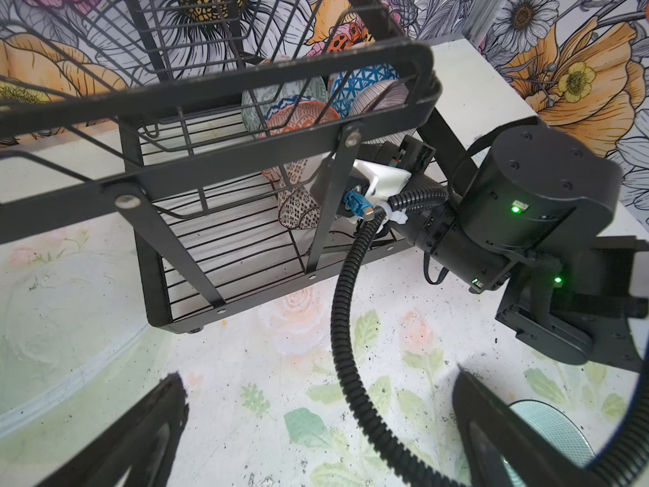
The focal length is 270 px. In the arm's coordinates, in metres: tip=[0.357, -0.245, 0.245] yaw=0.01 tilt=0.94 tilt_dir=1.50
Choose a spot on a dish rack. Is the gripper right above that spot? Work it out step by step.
Dish rack: at (185, 185)
Spot straight below the gripper: (294, 385)
Gap right in the picture ≈ -0.056 m
Gap up in the picture ≈ 0.072 m
Picture right, in the arm's axes = (cos(yaw), sin(yaw)) = (cos(0.01), sin(0.01)) = (1.000, 0.010)
Picture up, in the arm's axes = (-sin(yaw), cos(yaw)) = (-0.010, 1.000)
Move = gap right × picture right + gap up × picture up = -0.056 × (1.000, 0.010) + 0.072 × (-0.010, 1.000) = (-0.057, 0.071) m
Target = tip + move = (0.357, -0.245) + (-0.057, 0.071) = (0.300, -0.174) m
Distance to move = √((-0.057)² + 0.071²) = 0.091 m
Lined up (within 0.02 m)? 0.091 ≥ 0.02, so no
